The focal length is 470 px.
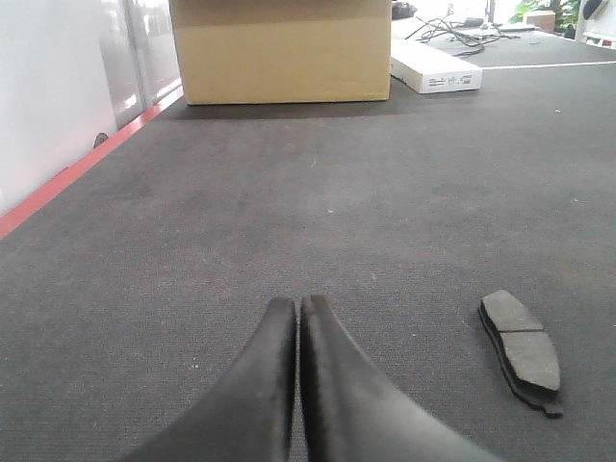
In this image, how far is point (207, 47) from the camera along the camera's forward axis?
1026 mm

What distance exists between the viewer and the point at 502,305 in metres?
0.369

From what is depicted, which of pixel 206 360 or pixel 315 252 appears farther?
pixel 315 252

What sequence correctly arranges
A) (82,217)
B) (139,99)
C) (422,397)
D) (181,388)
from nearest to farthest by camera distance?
(422,397), (181,388), (82,217), (139,99)

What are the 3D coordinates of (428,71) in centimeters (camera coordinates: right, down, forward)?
(29.7, -31.0, 107.3)

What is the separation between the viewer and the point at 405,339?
0.360 meters

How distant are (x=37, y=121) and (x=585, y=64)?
4.247ft

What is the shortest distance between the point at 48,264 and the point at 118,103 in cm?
60.0

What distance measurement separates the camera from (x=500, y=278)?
0.422 m

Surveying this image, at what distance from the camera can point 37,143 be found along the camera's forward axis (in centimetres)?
71.7

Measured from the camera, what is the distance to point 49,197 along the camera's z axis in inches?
26.07

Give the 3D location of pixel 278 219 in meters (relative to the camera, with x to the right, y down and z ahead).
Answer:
(-0.020, 0.012, 0.549)

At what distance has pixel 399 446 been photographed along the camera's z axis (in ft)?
0.212

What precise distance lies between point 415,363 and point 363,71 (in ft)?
2.588

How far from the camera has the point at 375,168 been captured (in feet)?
2.211

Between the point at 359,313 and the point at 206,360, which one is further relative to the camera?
the point at 359,313

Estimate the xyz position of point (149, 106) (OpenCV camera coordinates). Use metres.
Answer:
(-0.358, -0.253, 1.171)

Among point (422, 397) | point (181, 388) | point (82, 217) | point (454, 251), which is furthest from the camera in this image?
point (82, 217)

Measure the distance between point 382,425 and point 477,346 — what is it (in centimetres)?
31.1

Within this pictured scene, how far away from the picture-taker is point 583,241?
1.541 ft

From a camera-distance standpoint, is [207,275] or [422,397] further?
[207,275]

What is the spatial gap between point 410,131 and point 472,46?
1047mm

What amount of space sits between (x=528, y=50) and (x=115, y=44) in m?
1.271
